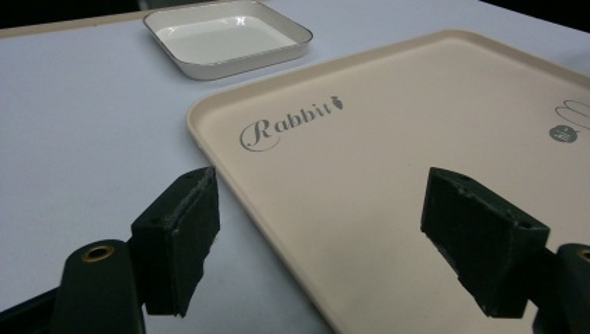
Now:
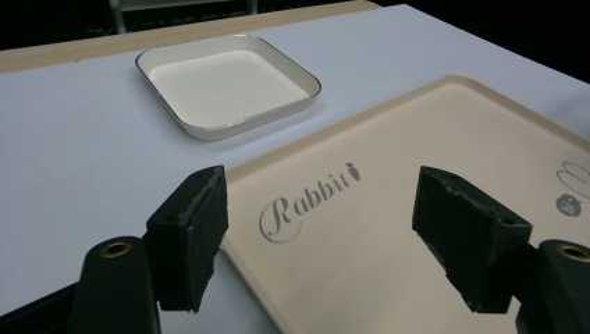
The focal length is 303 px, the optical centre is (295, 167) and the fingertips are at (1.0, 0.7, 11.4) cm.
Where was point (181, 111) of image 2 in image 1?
[179, 53]
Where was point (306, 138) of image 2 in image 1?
[292, 73]
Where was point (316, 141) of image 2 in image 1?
[302, 77]
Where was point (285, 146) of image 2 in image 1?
[271, 79]
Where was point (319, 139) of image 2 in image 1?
[305, 76]
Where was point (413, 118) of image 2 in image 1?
[405, 64]
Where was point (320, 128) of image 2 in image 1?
[306, 65]
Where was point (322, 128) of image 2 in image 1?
[307, 65]
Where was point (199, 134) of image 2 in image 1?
[195, 73]
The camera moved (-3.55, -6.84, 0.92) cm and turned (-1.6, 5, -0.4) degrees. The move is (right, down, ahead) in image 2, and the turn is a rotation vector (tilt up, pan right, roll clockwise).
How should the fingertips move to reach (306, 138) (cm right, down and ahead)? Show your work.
Match in image 1: (292, 73)
Lens distortion: small
With the camera's turn undone = (292, 73) rotated by (1.6, -5, 0.4) degrees = (266, 63)
Parallax in y = 63 − 138 = -75 px
Pixels from centre = 63 − 167 = -104 px
Depth = (focal length × move down − pixels from centre × move ahead) ÷ parallax = (303 × (-6.84) − (-104) × 0.92) ÷ (-75) = (-2072.52 − (-95.68)) ÷ (-75) = -1976.84 ÷ (-75) = 26.4 cm
Right of the camera = (x − centre x) × depth ÷ focal length = (306 − 295) × 26.4 ÷ 303 = 1.0 cm
Down from the camera = (y − centre y) × depth ÷ focal length = (138 − 167) × 26.4 ÷ 303 = -2.5 cm
From the fingertips = (right, down, depth) − fingertips = (1.0, -2.5, 26.4) − (1.0, 0.7, 11.4) = (0.0, -3.2, 15.0) cm
Would the fingertips close on that exact spot? no
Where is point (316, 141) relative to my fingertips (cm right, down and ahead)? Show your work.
Match in image 1: (302, 77)
Lens distortion: small
With the camera's turn undone = (302, 77) rotated by (1.6, -5, 0.4) degrees = (276, 68)
Parallax in y = 68 − 141 = -73 px
Pixels from centre = 68 − 167 = -99 px
Depth = (focal length × move down − pixels from centre × move ahead) ÷ parallax = (303 × (-6.84) − (-99) × 0.92) ÷ (-73) = (-2072.52 − (-91.08)) ÷ (-73) = -1981.44 ÷ (-73) = 27.1 cm
Right of the camera = (x − centre x) × depth ÷ focal length = (316 − 295) × 27.1 ÷ 303 = 1.9 cm
Down from the camera = (y − centre y) × depth ÷ focal length = (141 − 167) × 27.1 ÷ 303 = -2.3 cm
From the fingertips = (right, down, depth) − fingertips = (1.9, -2.3, 27.1) − (1.0, 0.7, 11.4) = (0.9, -3.0, 15.7) cm
Would the fingertips close on that exact spot? no
